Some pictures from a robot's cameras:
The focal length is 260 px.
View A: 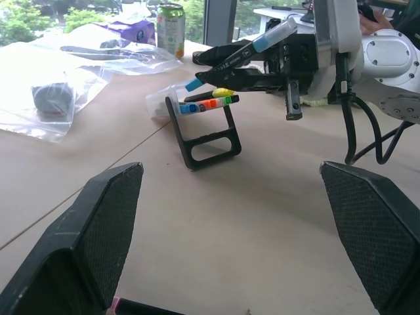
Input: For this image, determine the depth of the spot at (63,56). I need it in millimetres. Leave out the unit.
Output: 443
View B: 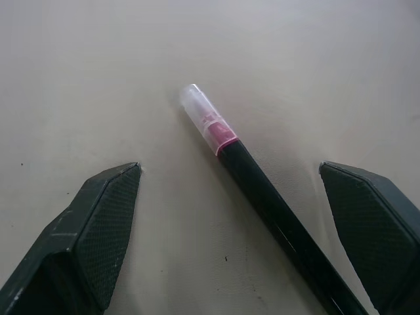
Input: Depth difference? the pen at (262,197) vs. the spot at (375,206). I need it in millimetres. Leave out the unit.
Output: 28
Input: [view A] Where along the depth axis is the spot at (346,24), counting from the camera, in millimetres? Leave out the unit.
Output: 171
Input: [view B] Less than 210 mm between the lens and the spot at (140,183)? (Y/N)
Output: Y
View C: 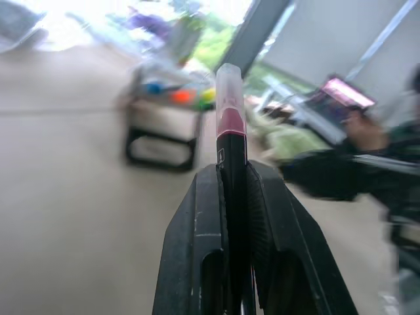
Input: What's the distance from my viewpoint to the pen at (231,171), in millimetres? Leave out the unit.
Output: 88
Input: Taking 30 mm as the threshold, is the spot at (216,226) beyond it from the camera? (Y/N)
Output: Y
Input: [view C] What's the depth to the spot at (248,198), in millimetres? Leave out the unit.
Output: 81
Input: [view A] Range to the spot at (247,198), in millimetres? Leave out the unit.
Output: 276
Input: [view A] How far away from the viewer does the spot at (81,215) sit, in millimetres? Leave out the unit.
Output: 63
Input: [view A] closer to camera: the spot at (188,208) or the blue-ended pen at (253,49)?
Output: blue-ended pen at (253,49)
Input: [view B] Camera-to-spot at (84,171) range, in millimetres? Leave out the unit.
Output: 102
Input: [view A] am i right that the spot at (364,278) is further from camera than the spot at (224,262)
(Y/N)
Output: N
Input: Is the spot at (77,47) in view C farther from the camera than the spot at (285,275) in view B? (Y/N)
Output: Y
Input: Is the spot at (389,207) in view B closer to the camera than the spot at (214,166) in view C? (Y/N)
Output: Y
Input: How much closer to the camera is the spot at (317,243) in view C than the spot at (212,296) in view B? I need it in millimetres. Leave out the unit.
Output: 24
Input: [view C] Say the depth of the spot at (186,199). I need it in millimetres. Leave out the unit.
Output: 76
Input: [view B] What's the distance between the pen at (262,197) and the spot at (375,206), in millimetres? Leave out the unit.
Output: 36
